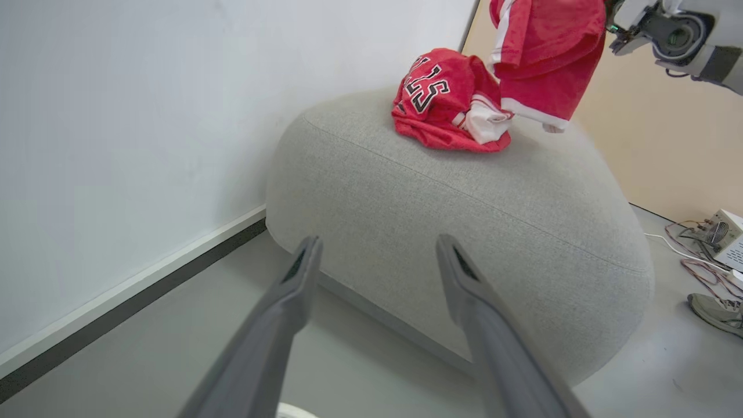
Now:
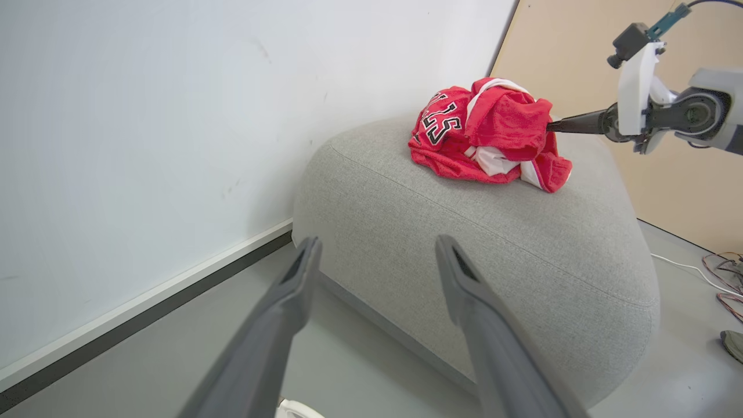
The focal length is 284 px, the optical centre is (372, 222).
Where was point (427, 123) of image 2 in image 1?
[411, 89]
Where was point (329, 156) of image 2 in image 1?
[304, 130]
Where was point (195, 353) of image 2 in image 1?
[165, 359]
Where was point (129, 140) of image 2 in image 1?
[60, 113]
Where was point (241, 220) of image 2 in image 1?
[207, 208]
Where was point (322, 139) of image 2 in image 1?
[293, 115]
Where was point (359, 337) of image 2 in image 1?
[346, 325]
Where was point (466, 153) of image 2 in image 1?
[454, 121]
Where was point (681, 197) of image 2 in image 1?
[646, 169]
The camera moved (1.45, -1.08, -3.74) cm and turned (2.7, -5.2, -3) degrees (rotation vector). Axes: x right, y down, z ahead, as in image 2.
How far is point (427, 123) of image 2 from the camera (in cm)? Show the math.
In image 1: (411, 89)
Lens distortion: small
Corrected for the turn = (411, 89) rotated by (-2.7, 5.2, 3) degrees = (443, 106)
Shift in y = 106 - 123 = -17 px
Pixels from centre = 106 - 222 = -116 px
Depth = (focal length * move down - pixels from centre * move ahead) / shift = (284 * (-1.08) - (-116) * (-3.74)) / (-17) = (-306.72 - 433.84) / (-17) = -740.56 / (-17) = 43.6 cm
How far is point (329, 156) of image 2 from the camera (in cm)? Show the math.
In image 1: (304, 130)
Lens distortion: small
Corrected for the turn = (304, 130) rotated by (-2.7, 5.2, 3) degrees = (336, 143)
Shift in y = 143 - 156 = -13 px
Pixels from centre = 143 - 222 = -79 px
Depth = (focal length * move down - pixels from centre * move ahead) / shift = (284 * (-1.08) - (-79) * (-3.74)) / (-13) = (-306.72 - 295.46) / (-13) = -602.18 / (-13) = 46.3 cm
